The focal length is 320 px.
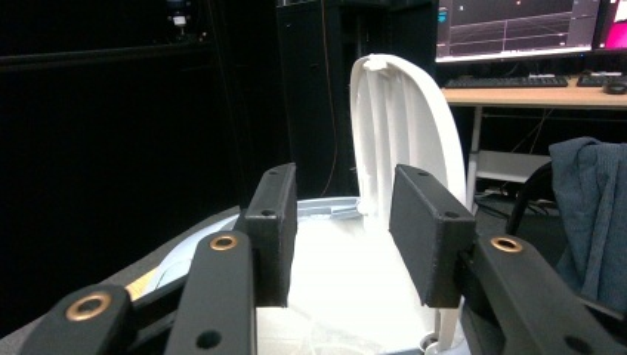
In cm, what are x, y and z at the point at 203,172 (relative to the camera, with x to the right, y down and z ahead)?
(-52.3, -2.9, 154.0)

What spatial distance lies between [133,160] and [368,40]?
1510 millimetres

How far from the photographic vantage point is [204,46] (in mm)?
1380

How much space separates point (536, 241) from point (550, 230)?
0.071 m

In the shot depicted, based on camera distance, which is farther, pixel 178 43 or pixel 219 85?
pixel 219 85

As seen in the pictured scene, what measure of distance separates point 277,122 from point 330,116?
25.0cm

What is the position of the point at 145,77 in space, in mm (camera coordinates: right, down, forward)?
(-651, -394, 1248)

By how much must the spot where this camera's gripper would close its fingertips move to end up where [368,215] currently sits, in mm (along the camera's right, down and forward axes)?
(40, 23, 164)

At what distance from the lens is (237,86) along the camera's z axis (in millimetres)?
1486

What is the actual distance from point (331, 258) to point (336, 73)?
1.244 m

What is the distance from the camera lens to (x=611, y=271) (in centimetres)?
51.2

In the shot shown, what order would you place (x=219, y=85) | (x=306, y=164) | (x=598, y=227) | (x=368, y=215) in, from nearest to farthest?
(x=368, y=215), (x=598, y=227), (x=219, y=85), (x=306, y=164)

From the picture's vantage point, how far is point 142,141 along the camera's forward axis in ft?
4.239

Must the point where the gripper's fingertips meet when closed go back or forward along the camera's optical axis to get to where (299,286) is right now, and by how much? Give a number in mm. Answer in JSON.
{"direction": "forward", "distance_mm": 187}

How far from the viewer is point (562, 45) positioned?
4.327 feet

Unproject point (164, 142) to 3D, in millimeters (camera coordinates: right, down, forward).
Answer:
(-627, -152, 1362)

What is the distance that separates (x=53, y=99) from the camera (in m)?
1.044

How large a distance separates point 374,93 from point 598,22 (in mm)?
1606

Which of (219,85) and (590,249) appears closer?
(590,249)

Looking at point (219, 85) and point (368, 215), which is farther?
point (219, 85)

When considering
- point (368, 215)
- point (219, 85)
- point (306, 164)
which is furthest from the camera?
point (306, 164)

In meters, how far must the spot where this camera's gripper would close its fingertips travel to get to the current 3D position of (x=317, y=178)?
1.497

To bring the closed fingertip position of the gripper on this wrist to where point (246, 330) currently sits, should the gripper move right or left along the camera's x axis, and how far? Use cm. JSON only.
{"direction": "left", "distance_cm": 1.9}

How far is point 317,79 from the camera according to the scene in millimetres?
1400

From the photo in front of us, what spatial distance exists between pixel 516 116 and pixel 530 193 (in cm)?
120.1

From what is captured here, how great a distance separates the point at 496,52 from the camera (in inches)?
56.25

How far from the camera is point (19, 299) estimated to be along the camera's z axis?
108.8 centimetres
